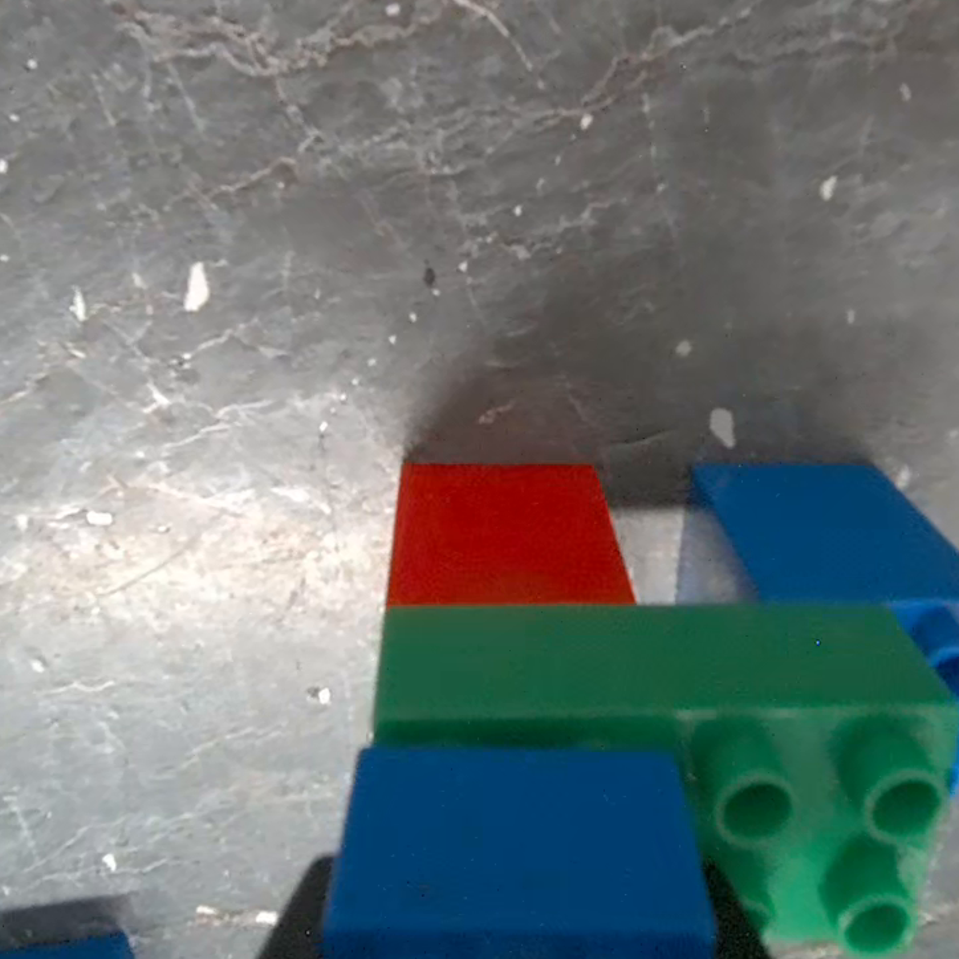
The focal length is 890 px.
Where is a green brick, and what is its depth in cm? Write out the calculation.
Pixel: (801, 714)
Edge pixels: (376, 695), (945, 794)
Size in pixels = √((945 − 376)² + (794 − 695)²) = 578 px
Actual size ≈ 6.1 cm
Distance from the camera = focal length × actual size ÷ size in pixels = 890 × 6.1 ÷ 578 = 9.4 cm
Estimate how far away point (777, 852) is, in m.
0.096
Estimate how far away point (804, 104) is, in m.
0.130
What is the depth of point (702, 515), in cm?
14.3
